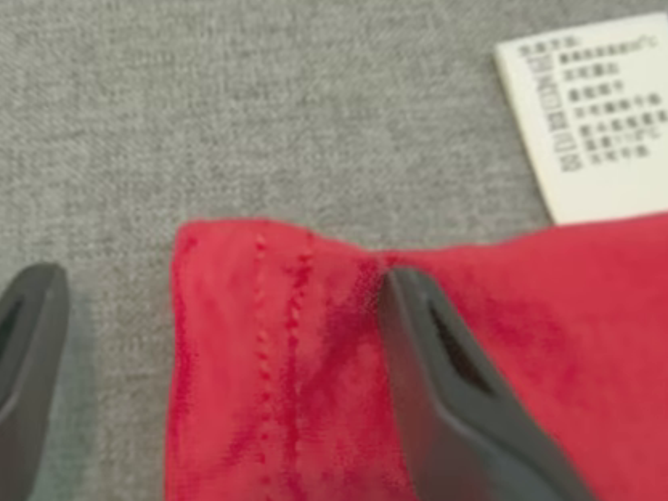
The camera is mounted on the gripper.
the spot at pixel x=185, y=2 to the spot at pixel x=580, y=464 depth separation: 23 millimetres
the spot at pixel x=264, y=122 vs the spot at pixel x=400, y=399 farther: The spot at pixel x=264, y=122
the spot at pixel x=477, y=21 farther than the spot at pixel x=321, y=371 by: 24 millimetres
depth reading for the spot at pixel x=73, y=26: 121 millimetres
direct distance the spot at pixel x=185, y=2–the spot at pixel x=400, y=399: 72 millimetres
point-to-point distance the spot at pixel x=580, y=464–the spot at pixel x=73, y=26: 97 millimetres
